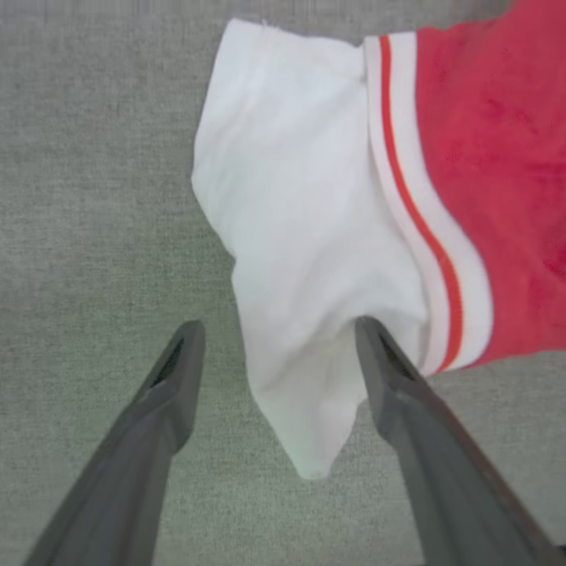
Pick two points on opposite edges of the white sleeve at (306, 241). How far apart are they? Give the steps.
Actual span ≈ 5.7 cm
Endpoints: (234, 259), (393, 220)
Span in the image = √((393 - 234)² + (259 - 220)²) = 164 px
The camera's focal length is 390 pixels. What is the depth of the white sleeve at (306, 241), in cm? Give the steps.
Distance = focal length × actual span / span in the image = 390 × 5.7 / 164 = 13.6 cm
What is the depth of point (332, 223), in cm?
13.4
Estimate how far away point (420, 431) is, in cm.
7.0
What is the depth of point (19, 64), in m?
0.139
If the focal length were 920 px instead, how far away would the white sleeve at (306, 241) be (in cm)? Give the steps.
Distance = focal length × actual span / span in the image = 920 × 5.7 / 164 = 32.0 cm
